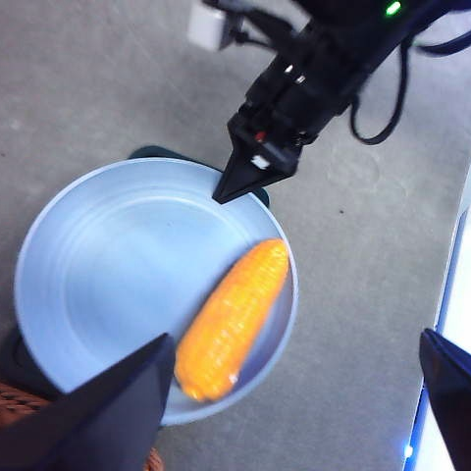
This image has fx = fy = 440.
how far is the brown wicker basket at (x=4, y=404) off the gripper centerline, left or right?
Best guess: 0.217 m left.

For alignment with the plate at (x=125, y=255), is a left correction of the hand required?
yep

The gripper must shift which way to line up with the corn, left or right?
Left for the corn.

